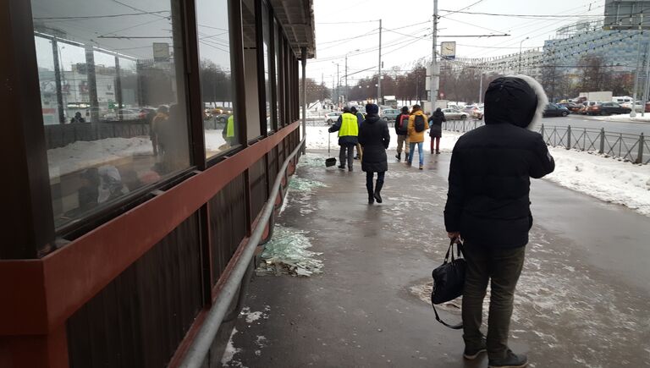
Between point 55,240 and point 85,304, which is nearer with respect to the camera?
point 55,240

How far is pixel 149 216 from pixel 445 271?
2213 mm

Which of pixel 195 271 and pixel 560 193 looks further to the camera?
pixel 560 193

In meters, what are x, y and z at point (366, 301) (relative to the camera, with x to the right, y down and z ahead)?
(0.38, 1.09, 4.33)

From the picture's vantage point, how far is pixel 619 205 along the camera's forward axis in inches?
337

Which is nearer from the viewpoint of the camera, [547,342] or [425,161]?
[547,342]

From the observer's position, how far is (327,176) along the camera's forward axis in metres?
11.7

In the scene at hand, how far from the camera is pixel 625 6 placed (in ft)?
72.6

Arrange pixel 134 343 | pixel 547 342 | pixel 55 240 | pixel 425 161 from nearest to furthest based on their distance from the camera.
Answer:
pixel 55 240
pixel 134 343
pixel 547 342
pixel 425 161

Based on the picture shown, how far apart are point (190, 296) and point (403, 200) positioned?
649 cm

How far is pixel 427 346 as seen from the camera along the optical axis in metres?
3.55

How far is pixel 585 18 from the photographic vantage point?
27.9 metres

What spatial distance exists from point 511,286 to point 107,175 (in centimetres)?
261

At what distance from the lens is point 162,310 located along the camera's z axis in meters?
2.24

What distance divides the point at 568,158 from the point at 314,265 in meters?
11.8

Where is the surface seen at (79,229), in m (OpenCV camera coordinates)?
(-0.76, 0.14, 1.45)

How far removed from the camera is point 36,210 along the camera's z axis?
121 centimetres

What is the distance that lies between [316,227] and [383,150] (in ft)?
7.83

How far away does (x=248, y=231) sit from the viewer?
14.7ft

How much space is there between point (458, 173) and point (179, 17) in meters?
2.03

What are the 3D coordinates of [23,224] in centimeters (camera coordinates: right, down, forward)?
(-77, 10, 119)

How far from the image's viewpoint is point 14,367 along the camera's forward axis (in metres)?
1.23

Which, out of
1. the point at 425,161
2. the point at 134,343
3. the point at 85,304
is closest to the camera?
the point at 85,304
